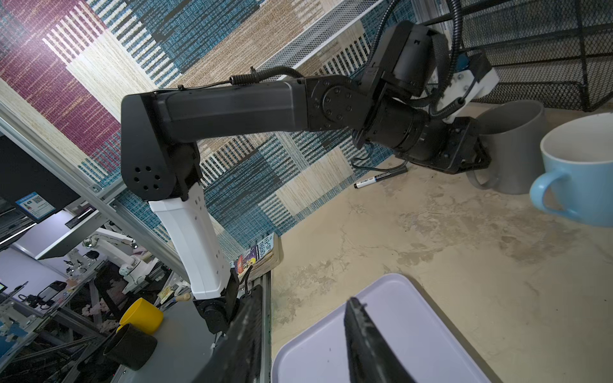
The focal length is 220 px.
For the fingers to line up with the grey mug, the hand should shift 301 mm right.
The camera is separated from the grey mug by 299 mm.
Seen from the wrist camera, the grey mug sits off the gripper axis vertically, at 2 mm up.
